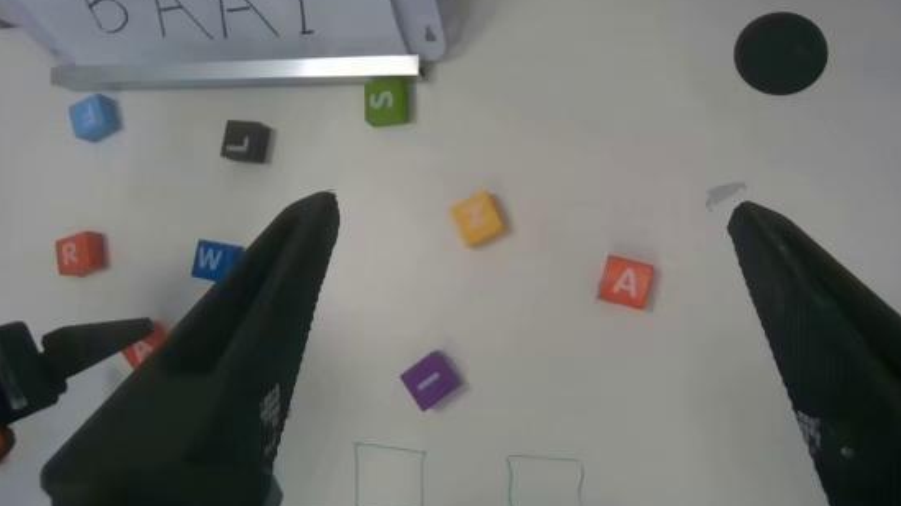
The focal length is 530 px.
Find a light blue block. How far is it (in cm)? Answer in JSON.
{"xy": [91, 117], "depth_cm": 43.9}
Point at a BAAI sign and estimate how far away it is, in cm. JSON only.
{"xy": [201, 2], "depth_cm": 37.9}
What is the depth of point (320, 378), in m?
0.392
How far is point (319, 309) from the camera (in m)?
0.399
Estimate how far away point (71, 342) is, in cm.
29.8
